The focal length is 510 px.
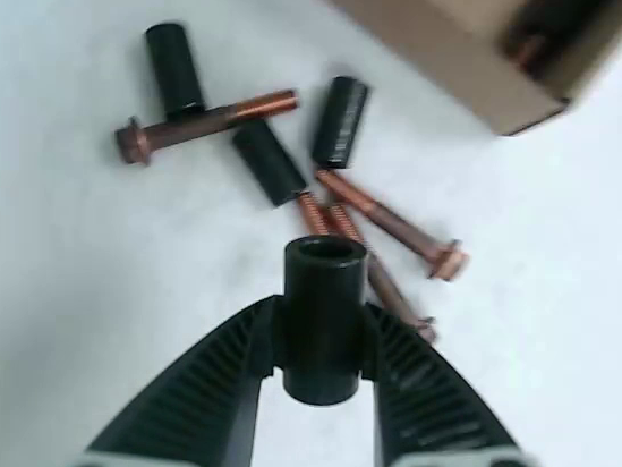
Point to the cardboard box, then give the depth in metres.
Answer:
(419, 22), 0.185 metres

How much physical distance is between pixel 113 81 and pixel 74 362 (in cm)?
11.9

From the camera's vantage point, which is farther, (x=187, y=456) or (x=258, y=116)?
(x=258, y=116)

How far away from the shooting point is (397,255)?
22.3cm

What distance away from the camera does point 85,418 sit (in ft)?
0.722

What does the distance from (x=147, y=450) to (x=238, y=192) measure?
0.148m

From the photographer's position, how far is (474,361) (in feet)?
0.734

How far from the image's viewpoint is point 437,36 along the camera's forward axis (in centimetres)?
18.5

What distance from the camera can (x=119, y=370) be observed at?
221mm

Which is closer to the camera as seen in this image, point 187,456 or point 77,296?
point 187,456

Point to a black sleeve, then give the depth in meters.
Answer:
(324, 311), 0.124 meters

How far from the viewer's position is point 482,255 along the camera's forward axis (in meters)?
0.224

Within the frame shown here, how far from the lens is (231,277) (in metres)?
0.222

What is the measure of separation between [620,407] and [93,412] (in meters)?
0.232

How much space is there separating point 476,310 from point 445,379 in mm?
131

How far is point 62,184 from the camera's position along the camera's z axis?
8.70 inches

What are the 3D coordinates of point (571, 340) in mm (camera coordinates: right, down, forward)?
(117, 48, 224)

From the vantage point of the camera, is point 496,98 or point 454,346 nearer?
point 496,98

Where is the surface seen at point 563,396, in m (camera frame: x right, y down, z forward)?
(0.114, 0.073, 0.224)
